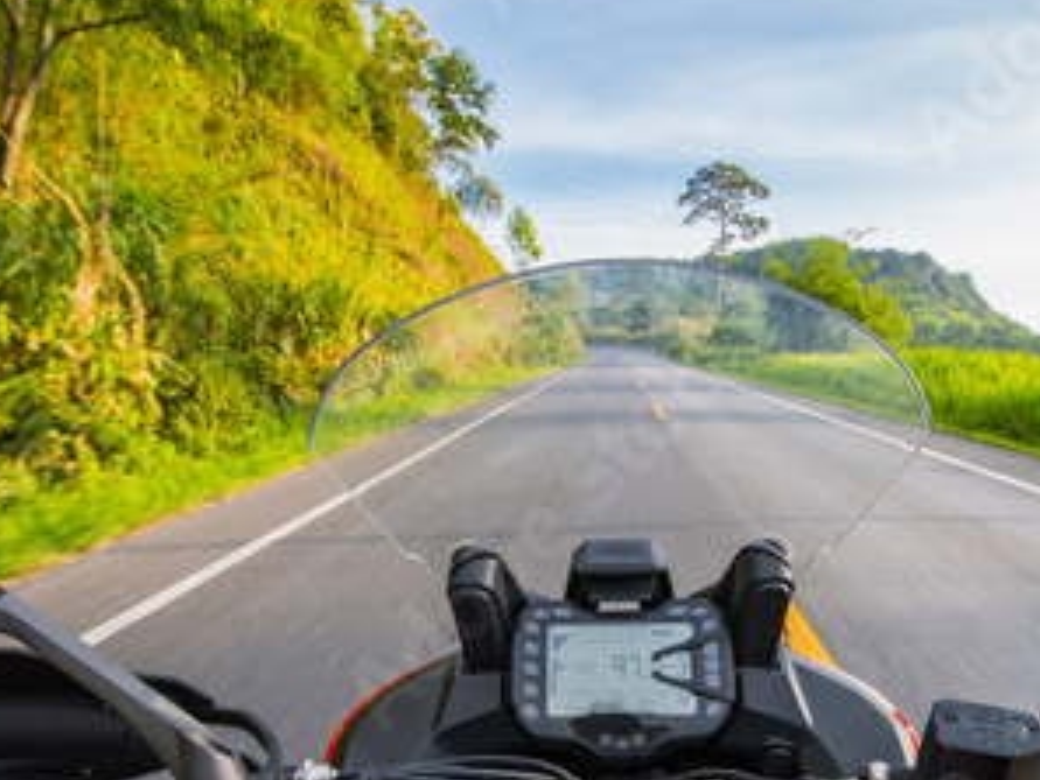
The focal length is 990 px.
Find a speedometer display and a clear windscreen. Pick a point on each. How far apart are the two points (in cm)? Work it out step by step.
Speedometer display: pixel (621, 676), depth ≈ 61.0 cm
Clear windscreen: pixel (621, 417), depth ≈ 73.4 cm
Difference across the image ≈ 17.4 cm
Depth difference = 73.4 − 61.0 = 12.4 cm
Total distance = √(difference across the image² + depth difference²) = √(17.4² + 12.4²) = 21.4 cm
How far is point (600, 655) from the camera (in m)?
0.615
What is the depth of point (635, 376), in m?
0.732
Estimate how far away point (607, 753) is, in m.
0.599
